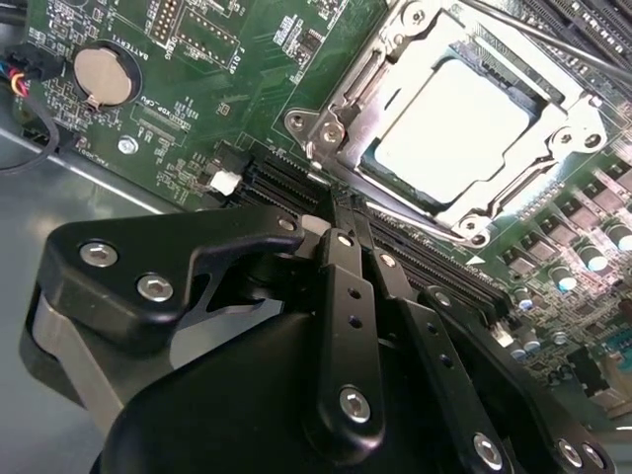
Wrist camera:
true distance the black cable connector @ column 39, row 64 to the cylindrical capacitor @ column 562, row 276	22.1 centimeters
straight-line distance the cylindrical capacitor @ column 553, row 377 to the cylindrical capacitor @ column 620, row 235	10.4 centimeters
